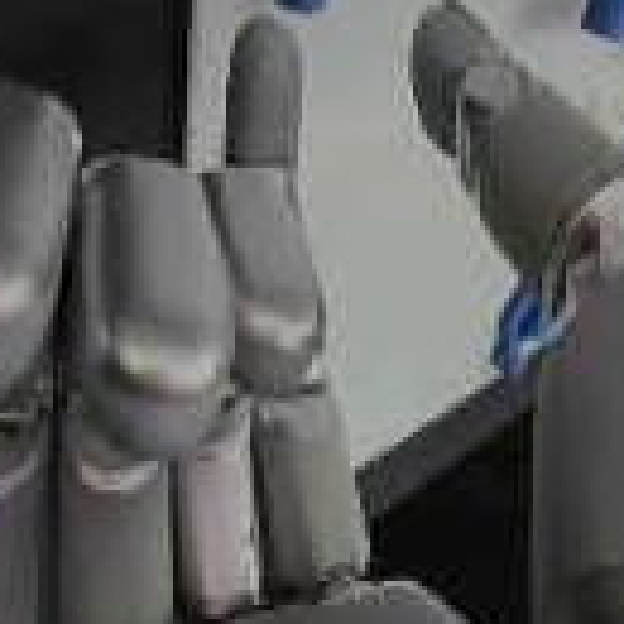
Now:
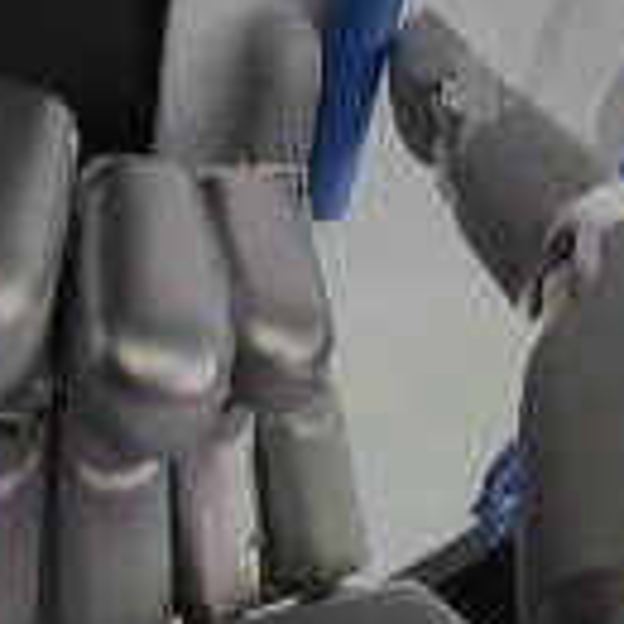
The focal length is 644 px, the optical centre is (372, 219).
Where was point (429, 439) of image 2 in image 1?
[444, 262]
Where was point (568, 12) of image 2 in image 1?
out of view
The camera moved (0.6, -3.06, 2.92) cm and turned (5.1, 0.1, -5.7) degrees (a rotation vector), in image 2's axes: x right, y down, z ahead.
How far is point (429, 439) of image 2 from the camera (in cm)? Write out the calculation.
Match in image 1: (444, 262)
Lens distortion: too large to triangulate
Depth ≈ 27.8 cm
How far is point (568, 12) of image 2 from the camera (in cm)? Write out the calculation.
Match in image 1: out of view, so can't triangulate
Depth ≈ 17.0 cm
